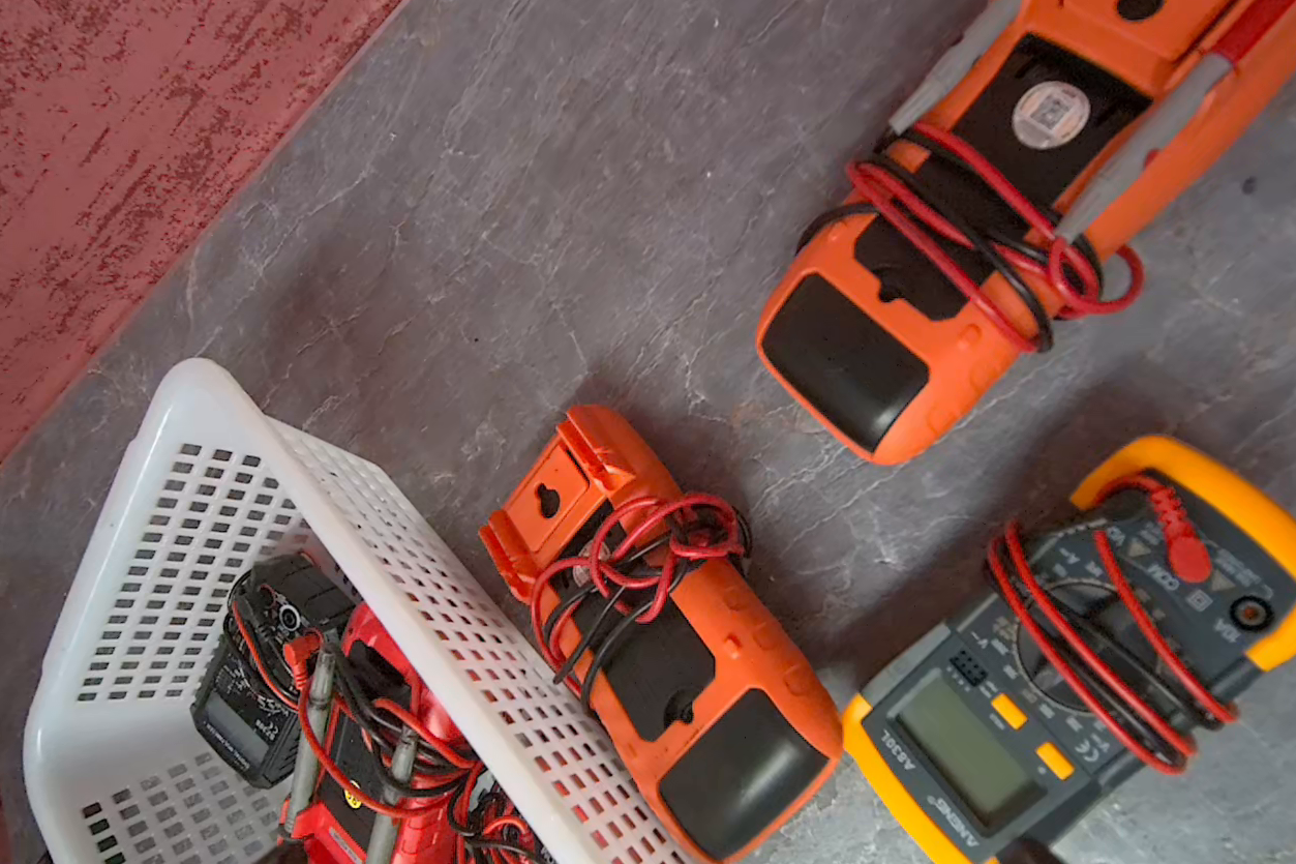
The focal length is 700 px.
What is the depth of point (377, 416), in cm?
40.4
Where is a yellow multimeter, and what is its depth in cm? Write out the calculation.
Location: (992, 732)
Edge pixels: (907, 831), (1259, 492)
Apparent span = √((1259 - 907)² + (831 - 492)²) = 489 px
Actual span ≈ 14.1 cm
Depth = focal length × actual span / apparent span = 700 × 14.1 / 489 = 20.2 cm
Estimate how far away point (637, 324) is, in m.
0.325
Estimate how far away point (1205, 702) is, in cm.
18.8
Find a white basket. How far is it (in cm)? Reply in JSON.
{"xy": [234, 490], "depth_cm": 36.5}
